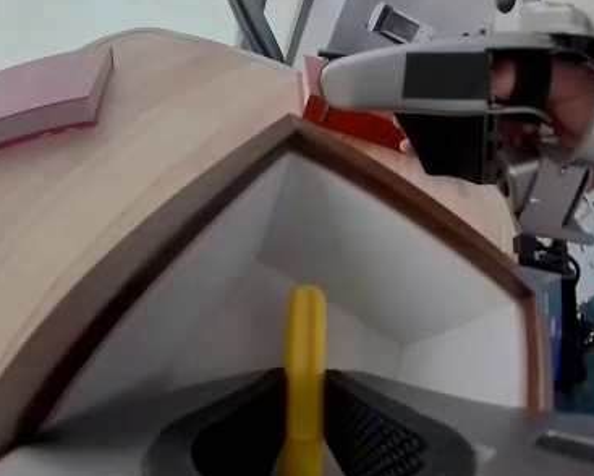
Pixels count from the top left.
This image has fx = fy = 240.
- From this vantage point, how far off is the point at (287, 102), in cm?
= 29.6
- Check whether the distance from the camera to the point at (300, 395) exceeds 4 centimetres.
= yes
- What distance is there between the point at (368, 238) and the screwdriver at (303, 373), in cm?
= 6.3
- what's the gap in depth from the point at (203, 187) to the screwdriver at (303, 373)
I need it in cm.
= 3.2
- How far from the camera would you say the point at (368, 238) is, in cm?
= 9.8
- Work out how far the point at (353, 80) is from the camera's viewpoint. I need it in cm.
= 9.9
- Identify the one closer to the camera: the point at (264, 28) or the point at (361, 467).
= point at (361, 467)
